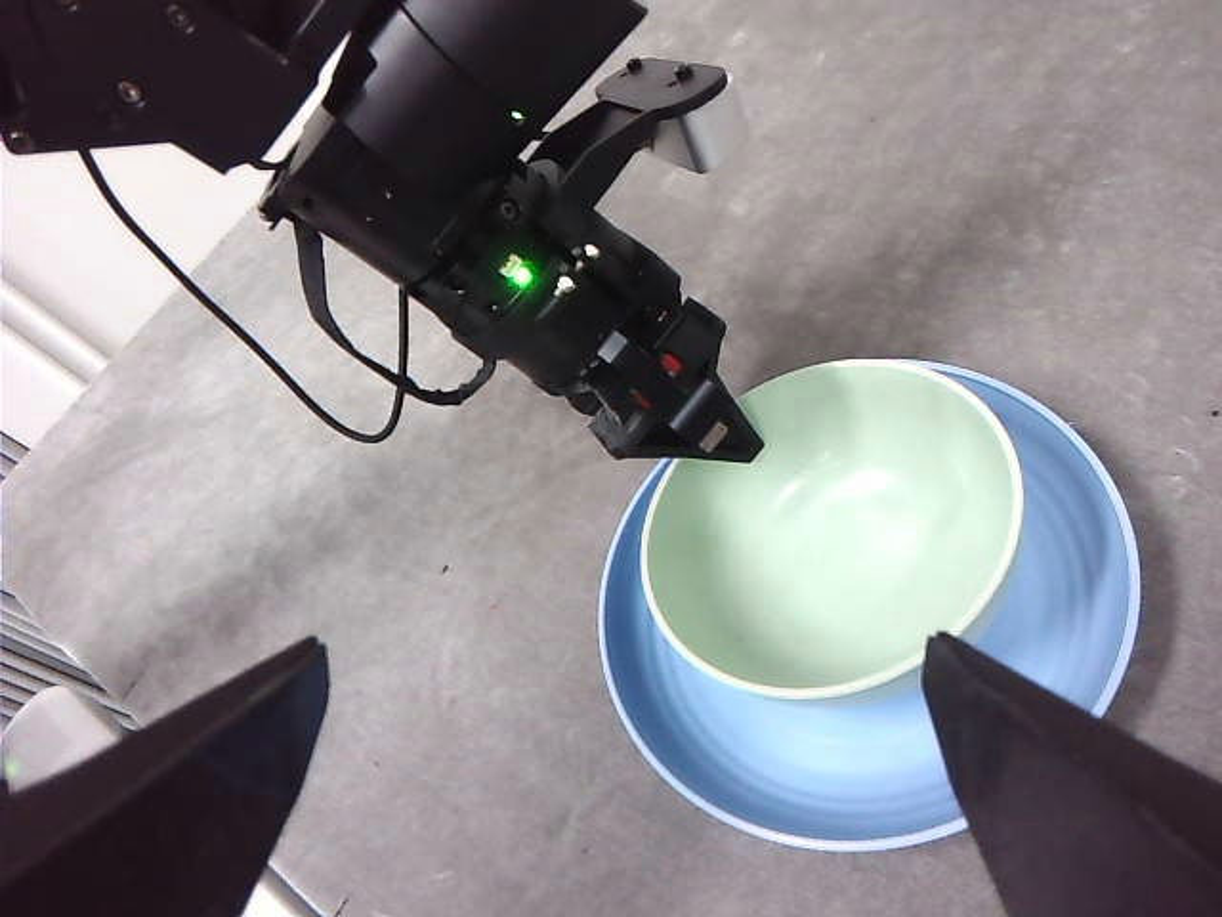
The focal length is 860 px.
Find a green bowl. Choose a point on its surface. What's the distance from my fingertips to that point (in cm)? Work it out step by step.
Where the fingertips would meet: at (633, 662), depth ≈ 12.3 cm
Green bowl: at (804, 568), depth ≈ 35.2 cm
Ahead = object depth − fingertip depth = 35.2 − 12.3 = 22.9 cm
Right of the fingertips ≈ 7.2 cm
Down from the fingertips ≈ 1.6 cm
Distance = √(ahead² + right² + down²) = √(22.9² + 7.2² + 1.6²) = 24.1 cm
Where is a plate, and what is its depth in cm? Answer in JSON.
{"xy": [821, 774], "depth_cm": 31.1}
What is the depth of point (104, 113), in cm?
22.9
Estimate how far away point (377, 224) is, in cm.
25.9
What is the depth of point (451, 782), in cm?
37.7
